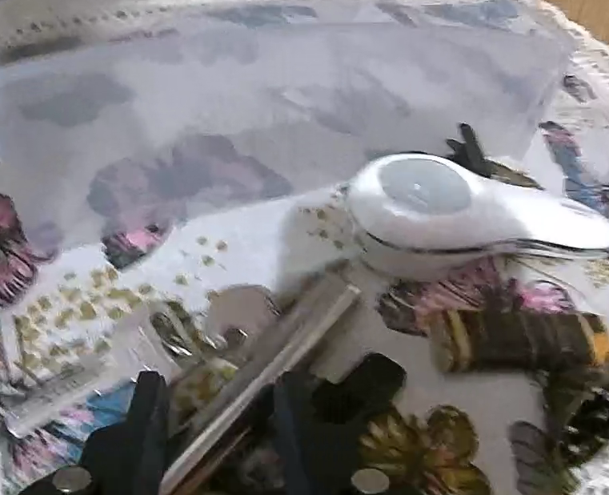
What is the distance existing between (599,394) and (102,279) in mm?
163

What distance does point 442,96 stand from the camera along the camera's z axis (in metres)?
0.19

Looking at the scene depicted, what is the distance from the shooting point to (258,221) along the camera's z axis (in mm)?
180

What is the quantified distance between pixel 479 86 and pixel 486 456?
5.78 inches

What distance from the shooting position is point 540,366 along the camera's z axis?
0.506ft

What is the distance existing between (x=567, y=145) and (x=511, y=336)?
0.18 metres

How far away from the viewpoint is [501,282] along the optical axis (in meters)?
0.19

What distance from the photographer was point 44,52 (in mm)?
244

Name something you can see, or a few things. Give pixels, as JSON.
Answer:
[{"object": "shiny silver metal bar", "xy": [263, 372]}]

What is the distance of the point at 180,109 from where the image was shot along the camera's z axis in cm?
13.7

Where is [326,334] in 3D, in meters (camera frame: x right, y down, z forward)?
(0.007, 0.026, 0.145)

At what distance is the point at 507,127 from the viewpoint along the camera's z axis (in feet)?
0.77

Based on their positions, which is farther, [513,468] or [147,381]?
[513,468]

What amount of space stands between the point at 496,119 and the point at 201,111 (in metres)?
0.15

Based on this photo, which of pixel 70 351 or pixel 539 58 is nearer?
pixel 70 351

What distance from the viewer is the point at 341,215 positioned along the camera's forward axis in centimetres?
19.2

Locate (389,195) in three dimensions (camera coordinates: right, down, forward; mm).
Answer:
(28, -17, 159)

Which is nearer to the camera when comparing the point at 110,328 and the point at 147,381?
the point at 147,381
